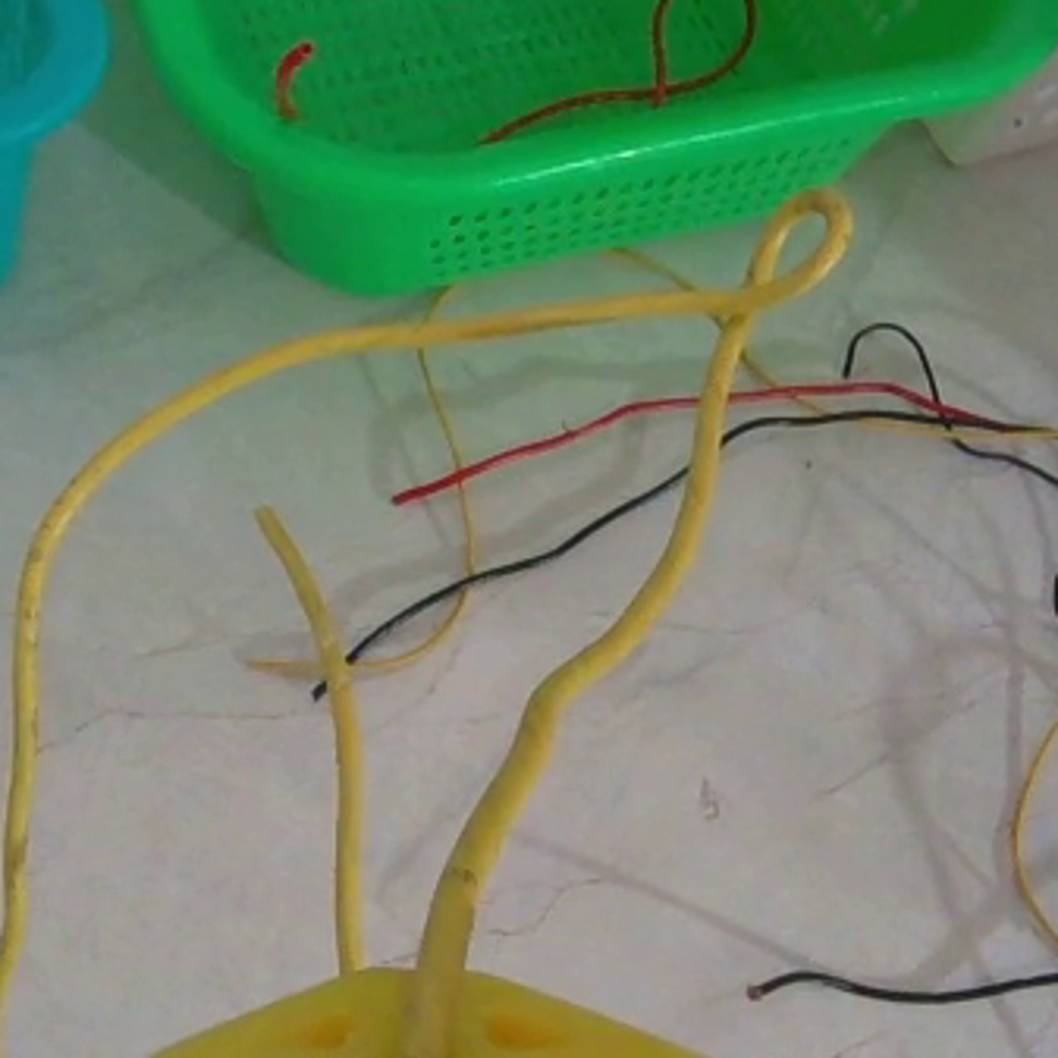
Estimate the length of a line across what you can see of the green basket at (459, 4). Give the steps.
Physical size ≈ 23.9 cm
Edge pixels: (155, 54), (1050, 54)
Size in the image = 1050 − 155 = 895 px
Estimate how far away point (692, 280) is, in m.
0.406
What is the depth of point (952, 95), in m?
0.320
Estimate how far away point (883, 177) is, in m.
0.434
